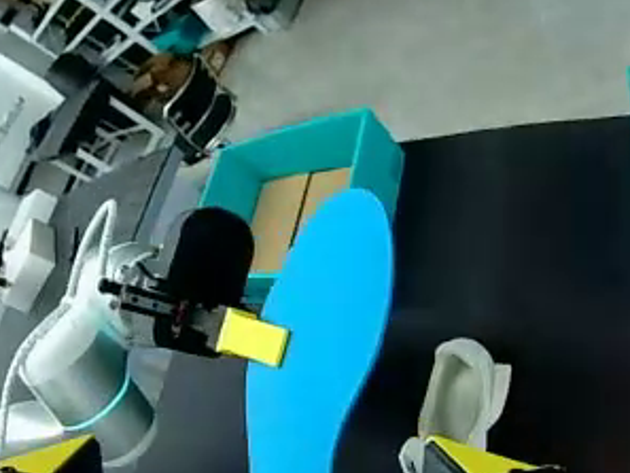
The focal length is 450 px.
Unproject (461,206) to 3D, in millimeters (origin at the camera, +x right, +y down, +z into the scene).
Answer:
(232, -50, 680)

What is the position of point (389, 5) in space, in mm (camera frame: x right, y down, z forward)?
(489, -1439, 2491)

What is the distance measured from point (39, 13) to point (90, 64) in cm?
93.7

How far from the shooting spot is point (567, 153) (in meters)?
0.603

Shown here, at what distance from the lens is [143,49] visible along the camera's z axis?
13.477ft

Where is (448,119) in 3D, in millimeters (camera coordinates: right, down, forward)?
(578, -505, 1819)

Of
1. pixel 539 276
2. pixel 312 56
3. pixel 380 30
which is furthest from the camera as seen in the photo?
pixel 312 56

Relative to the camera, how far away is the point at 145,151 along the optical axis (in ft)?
11.984

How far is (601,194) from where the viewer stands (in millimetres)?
544

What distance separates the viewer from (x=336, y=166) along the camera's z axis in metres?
0.883

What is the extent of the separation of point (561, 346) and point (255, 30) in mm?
3642

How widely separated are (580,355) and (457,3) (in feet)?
7.301

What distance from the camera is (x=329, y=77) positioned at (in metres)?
2.494

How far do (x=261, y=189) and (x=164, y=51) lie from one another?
3.411 m

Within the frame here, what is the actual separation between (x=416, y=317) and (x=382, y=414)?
0.151 metres

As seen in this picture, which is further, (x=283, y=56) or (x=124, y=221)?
(x=283, y=56)

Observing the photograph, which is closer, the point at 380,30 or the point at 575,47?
the point at 575,47

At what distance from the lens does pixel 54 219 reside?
2.049 meters

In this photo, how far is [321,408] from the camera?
0.214m

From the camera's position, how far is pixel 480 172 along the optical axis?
687mm

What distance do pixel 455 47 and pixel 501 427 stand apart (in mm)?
1953

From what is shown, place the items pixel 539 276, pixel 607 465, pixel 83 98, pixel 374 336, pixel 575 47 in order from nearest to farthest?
pixel 374 336 → pixel 607 465 → pixel 539 276 → pixel 575 47 → pixel 83 98

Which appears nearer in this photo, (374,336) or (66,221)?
(374,336)
